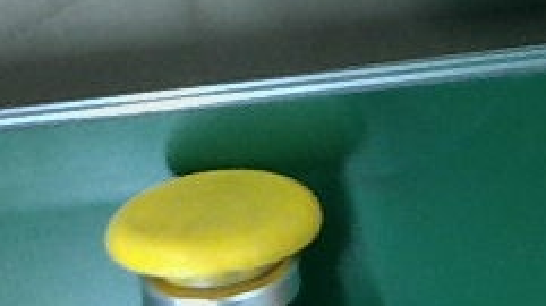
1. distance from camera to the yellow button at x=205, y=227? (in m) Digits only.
0.194
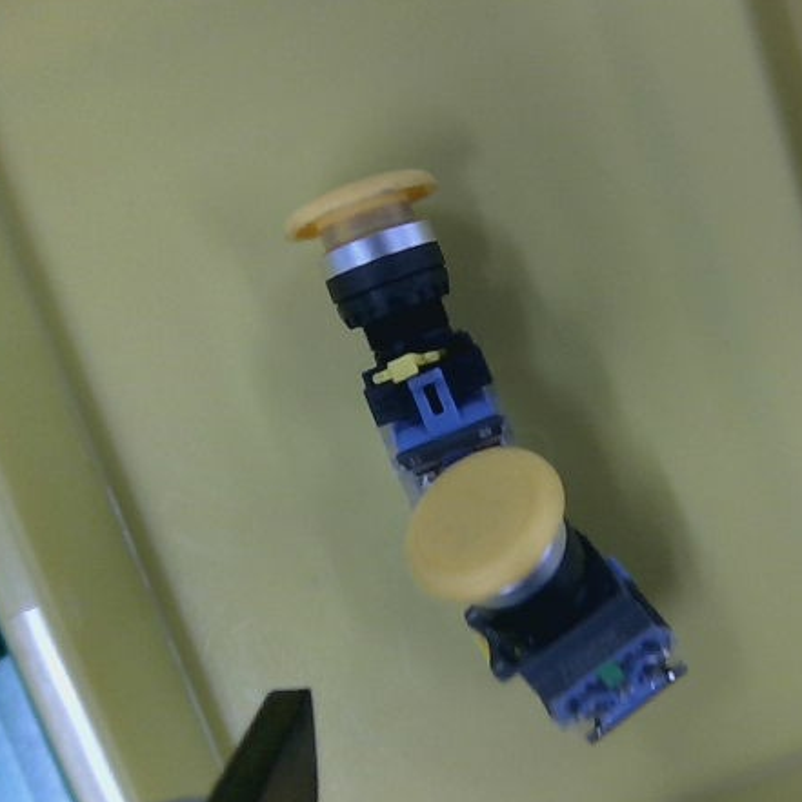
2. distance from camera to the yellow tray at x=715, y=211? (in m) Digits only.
0.235
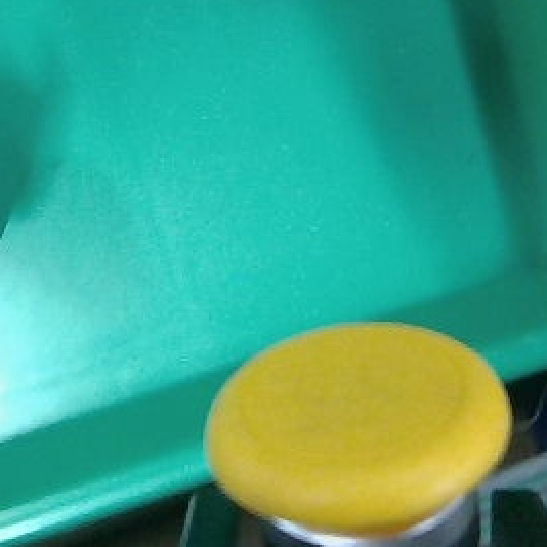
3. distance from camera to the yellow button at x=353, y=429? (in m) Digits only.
0.127
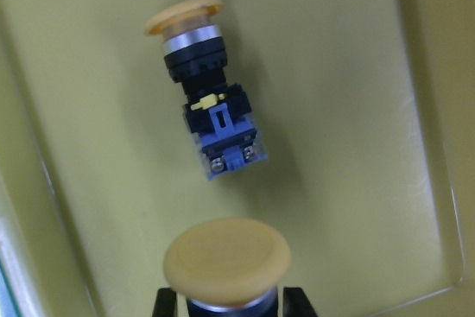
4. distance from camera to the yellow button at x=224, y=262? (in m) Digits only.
0.134
